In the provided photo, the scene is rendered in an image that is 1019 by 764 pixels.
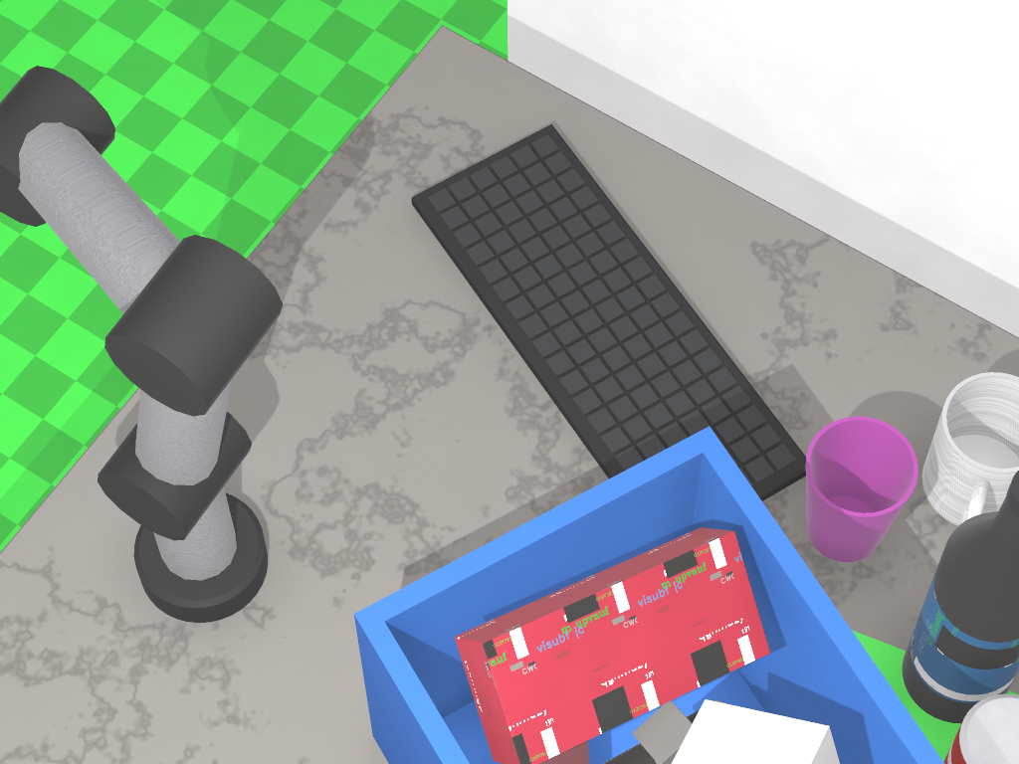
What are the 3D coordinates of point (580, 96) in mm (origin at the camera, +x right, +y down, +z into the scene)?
(64, -256, 2158)

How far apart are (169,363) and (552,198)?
59.2 centimetres

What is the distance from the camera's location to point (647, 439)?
1.770 m

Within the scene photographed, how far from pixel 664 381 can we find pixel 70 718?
1.631 ft

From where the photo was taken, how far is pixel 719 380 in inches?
70.60

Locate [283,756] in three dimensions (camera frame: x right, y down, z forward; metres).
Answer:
(-0.158, 0.261, 1.673)

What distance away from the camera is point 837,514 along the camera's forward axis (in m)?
1.656

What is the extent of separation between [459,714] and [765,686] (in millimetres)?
215

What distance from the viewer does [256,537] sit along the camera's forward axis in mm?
1714

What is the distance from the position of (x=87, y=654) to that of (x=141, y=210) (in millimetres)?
407

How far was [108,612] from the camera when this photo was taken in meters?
1.725

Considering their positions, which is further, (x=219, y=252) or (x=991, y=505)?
(x=991, y=505)

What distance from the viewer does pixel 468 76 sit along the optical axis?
6.386ft

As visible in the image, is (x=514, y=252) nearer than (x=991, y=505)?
No

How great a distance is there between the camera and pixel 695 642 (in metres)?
1.498

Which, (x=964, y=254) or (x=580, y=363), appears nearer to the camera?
(x=580, y=363)

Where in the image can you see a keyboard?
[599, 314]

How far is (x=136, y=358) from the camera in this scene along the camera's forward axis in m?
1.361

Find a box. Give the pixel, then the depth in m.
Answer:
(612, 647), 1.471 m
